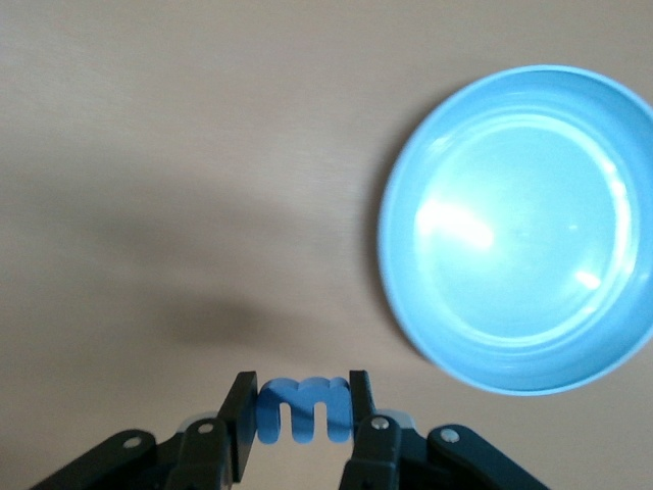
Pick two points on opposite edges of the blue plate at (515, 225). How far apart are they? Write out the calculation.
Real size ≈ 19.3 cm
Edges: (515, 69), (515, 394)
Size in the image = 394 - 69 = 325 px
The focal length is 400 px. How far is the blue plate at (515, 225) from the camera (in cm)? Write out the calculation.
Distance from the camera = focal length × real size / size in the image = 400 × 19.3 / 325 = 23.8 cm
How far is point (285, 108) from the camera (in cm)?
23.5
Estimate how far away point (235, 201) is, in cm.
23.7
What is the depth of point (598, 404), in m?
0.28
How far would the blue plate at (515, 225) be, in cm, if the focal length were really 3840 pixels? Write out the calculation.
Distance from the camera = focal length × real size / size in the image = 3840 × 19.3 / 325 = 228.0 cm
